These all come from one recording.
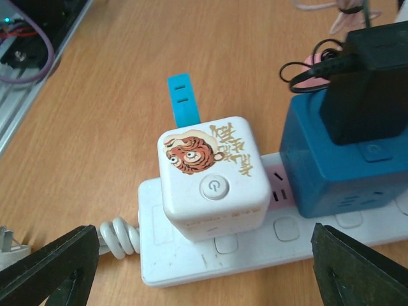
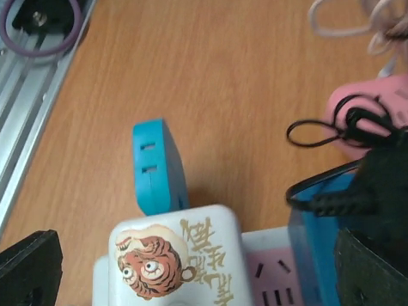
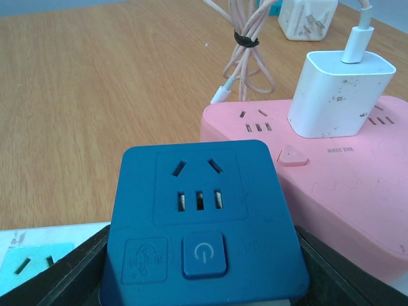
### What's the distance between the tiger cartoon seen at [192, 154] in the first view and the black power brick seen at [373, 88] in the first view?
around 8.8 centimetres

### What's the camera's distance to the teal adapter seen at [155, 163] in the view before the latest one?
around 16.4 centimetres

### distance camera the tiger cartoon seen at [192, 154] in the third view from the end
around 13.8 centimetres

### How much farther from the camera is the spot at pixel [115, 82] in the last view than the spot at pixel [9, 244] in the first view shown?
7.3 centimetres

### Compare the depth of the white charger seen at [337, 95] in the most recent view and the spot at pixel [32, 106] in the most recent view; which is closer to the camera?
the white charger seen at [337, 95] in the most recent view

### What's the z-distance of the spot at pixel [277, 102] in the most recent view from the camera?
around 17.1 centimetres

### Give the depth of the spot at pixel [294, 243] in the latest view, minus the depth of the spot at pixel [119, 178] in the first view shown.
-16.6 centimetres

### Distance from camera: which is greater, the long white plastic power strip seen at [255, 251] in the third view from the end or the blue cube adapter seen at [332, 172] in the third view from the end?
the long white plastic power strip

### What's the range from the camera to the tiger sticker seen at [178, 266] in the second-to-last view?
around 13.6 centimetres

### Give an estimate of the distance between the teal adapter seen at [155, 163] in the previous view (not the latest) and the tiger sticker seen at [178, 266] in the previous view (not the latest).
around 5.1 centimetres

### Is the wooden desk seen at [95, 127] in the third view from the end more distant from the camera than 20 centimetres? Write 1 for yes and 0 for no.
1

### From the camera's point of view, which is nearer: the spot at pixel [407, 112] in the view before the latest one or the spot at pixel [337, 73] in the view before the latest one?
the spot at pixel [407, 112] in the view before the latest one

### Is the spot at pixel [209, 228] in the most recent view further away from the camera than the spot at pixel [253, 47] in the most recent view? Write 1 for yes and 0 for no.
0

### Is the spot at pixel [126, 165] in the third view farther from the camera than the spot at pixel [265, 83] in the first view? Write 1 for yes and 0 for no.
0

